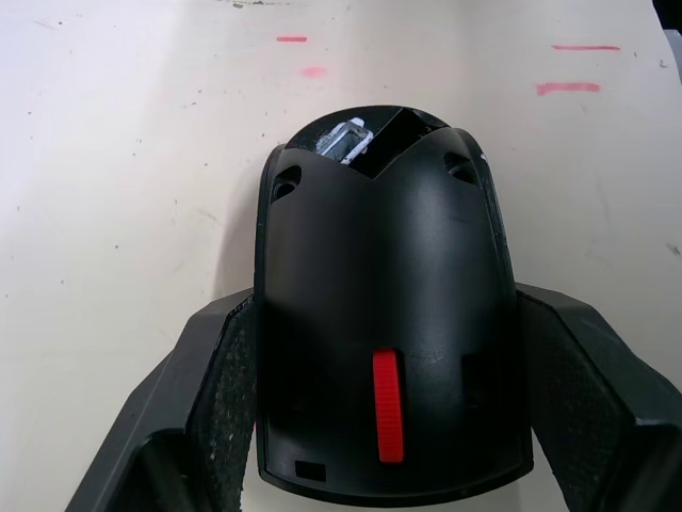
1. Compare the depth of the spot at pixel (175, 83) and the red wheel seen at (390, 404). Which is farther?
That would be the spot at pixel (175, 83).
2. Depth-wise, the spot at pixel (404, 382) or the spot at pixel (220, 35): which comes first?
Going with the spot at pixel (404, 382).
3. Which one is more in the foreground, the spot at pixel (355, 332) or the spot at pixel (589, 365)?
Going with the spot at pixel (589, 365).
